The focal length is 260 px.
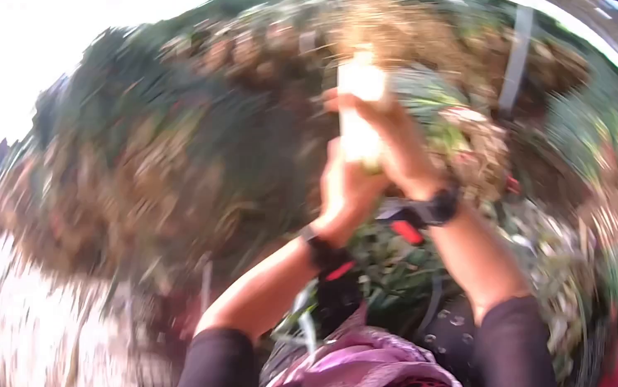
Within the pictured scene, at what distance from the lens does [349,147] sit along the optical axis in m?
0.328

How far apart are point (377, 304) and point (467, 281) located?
0.506 metres

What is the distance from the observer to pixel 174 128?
0.957m

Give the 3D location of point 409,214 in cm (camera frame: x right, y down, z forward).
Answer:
(11.4, 2.3, 27.1)

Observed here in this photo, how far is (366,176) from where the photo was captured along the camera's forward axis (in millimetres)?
327

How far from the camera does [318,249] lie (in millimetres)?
325

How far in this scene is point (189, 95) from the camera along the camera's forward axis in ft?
3.681

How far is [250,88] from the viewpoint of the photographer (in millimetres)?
1477

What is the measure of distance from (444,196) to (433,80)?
3.581 ft

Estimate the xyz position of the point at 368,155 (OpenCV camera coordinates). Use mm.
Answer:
(78, -49, 325)

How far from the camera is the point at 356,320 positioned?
1.614 ft

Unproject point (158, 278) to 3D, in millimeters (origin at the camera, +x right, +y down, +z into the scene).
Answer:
(-645, 371, 919)

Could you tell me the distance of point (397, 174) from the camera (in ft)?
0.854

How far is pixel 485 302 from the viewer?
0.819 feet
